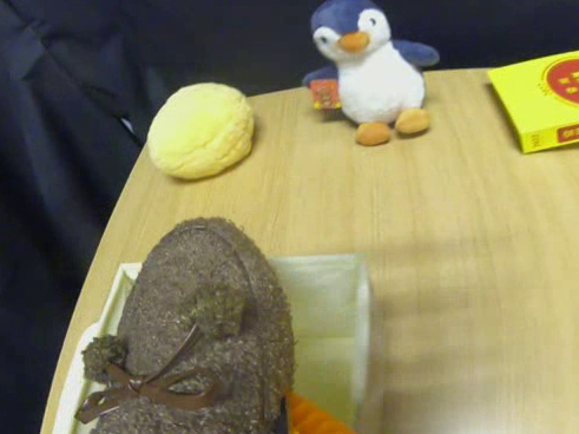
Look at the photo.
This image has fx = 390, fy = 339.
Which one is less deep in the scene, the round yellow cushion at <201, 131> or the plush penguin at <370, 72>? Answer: The plush penguin
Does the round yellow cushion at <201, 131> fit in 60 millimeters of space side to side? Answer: Nope
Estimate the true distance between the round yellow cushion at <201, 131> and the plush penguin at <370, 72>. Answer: 0.237 meters
